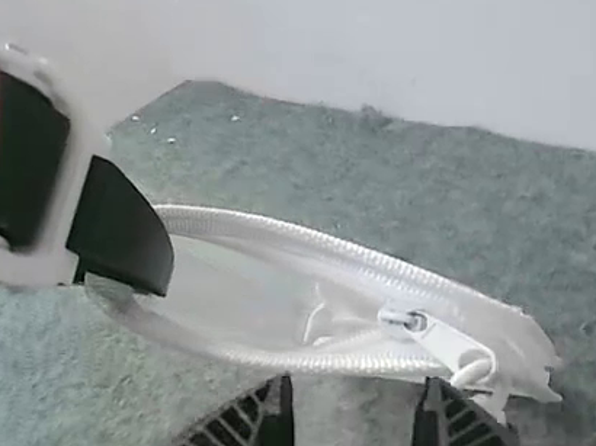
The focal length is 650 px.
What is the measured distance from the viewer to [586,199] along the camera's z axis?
0.400 m

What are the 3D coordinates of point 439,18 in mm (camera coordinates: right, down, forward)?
(97, -140, 453)

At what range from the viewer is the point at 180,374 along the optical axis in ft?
1.237

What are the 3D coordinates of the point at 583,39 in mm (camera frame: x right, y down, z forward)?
(175, -112, 398)

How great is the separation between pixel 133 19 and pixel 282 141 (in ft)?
0.734

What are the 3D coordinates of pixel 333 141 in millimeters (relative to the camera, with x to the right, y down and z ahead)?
(29, -65, 527)

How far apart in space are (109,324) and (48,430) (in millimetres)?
77

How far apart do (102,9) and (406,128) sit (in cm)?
34.9

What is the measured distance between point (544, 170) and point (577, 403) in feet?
0.607

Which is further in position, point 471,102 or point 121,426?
point 471,102

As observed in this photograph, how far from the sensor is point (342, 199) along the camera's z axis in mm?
466

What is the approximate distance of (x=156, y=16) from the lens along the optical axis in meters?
0.636

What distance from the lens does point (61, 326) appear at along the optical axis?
0.437m

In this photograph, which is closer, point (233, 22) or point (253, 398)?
point (253, 398)

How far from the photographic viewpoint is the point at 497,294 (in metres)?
0.360

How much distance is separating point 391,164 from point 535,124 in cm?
10.5

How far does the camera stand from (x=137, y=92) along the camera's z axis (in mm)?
731

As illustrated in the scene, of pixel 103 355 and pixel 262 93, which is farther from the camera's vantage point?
pixel 262 93

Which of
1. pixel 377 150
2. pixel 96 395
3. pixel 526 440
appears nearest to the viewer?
pixel 526 440

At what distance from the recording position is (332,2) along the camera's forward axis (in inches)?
19.76

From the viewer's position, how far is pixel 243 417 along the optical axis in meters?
0.112

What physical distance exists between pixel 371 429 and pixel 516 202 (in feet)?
0.609

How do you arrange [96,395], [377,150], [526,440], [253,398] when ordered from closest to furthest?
[253,398] → [526,440] → [96,395] → [377,150]
